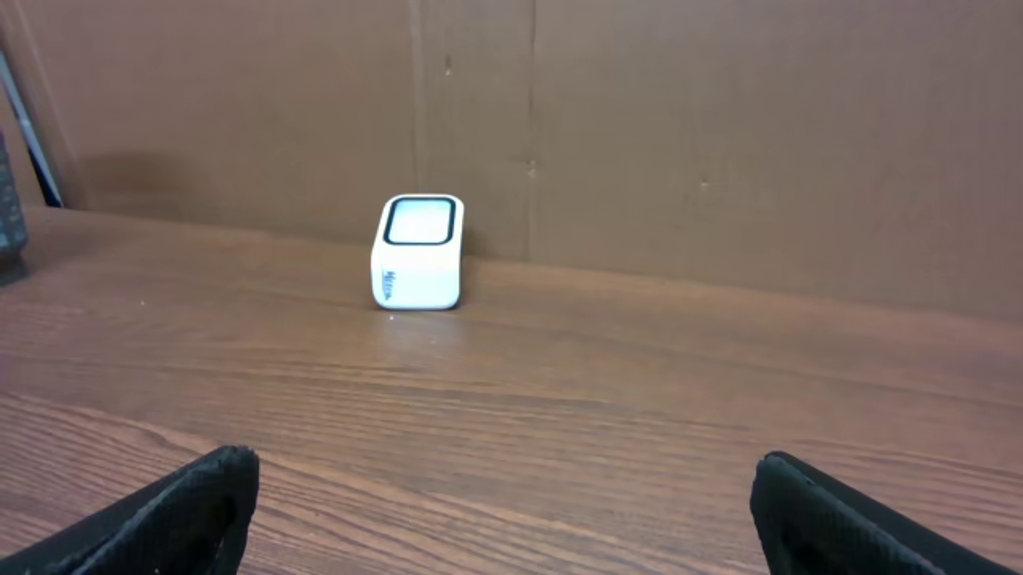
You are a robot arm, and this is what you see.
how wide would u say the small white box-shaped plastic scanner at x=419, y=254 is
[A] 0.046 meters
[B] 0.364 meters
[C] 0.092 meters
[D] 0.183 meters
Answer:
C
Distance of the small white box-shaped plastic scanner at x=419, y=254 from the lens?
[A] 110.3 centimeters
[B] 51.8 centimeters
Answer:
B
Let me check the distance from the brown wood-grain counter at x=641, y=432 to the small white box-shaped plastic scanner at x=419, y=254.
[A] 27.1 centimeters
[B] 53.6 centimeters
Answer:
A
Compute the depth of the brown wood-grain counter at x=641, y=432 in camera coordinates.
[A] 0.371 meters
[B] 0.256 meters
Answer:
A
